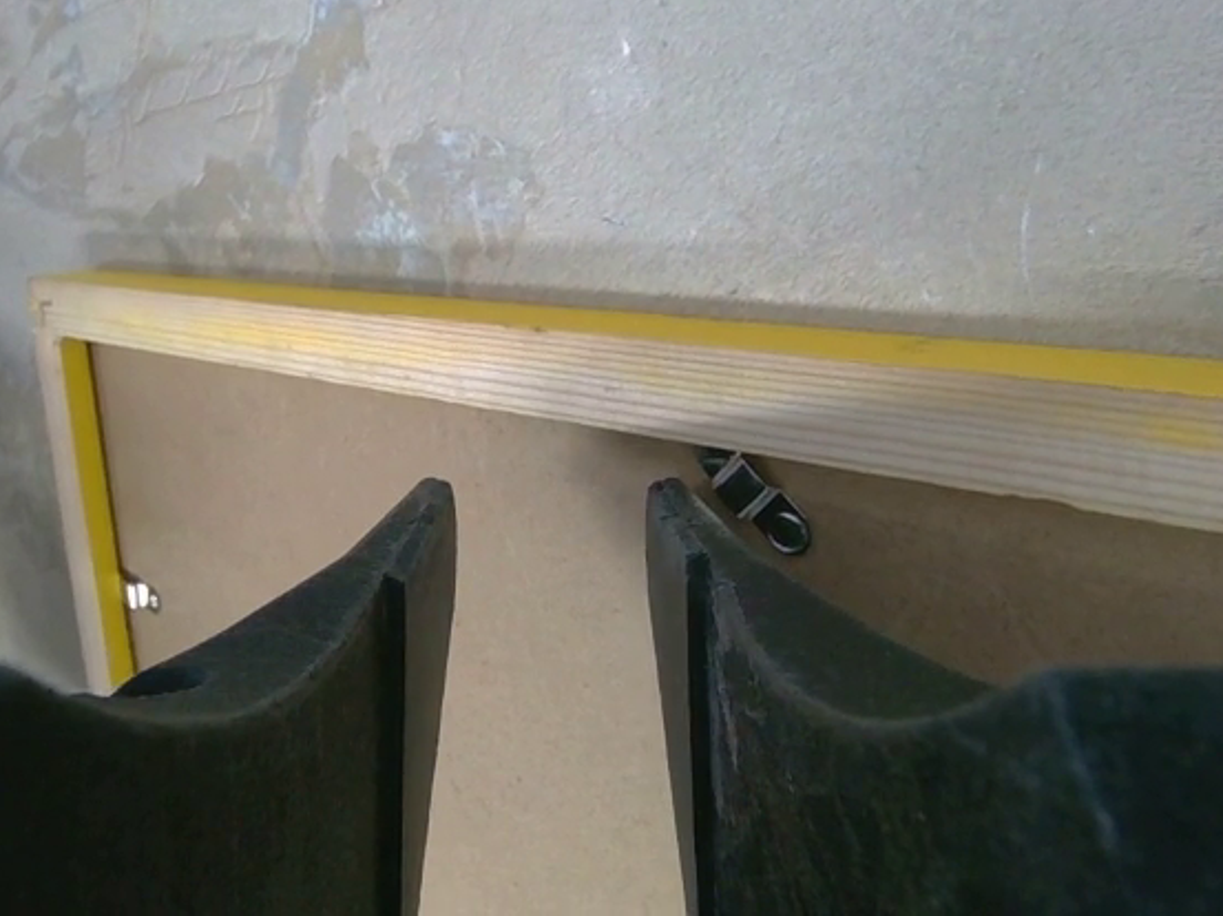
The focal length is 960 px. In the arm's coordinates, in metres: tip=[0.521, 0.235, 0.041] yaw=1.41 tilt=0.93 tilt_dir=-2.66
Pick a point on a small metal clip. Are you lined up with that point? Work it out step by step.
Small metal clip: at (755, 501)
Going straight down, the gripper lands at: (615, 476)
Gap right in the picture ~ 0.027 m
Gap up in the picture ~ 0.001 m
Picture right, in the arm's axes = (cos(yaw), sin(yaw)) = (cos(1.41), sin(1.41)) = (0.160, 0.987)
Picture up, in the arm's axes = (-sin(yaw), cos(yaw)) = (-0.987, 0.160)
Move = gap right * picture right + gap up * picture up = 0.027 * (0.160, 0.987) + 0.001 * (-0.987, 0.160) = (0.003, 0.027) m
Target = tip + move = (0.521, 0.235) + (0.003, 0.027) = (0.524, 0.262) m
Length of the move = sqrt(0.003**2 + 0.027**2) = 0.027 m
Lined up (within 0.02 m)? 0.027 >= 0.02, so no
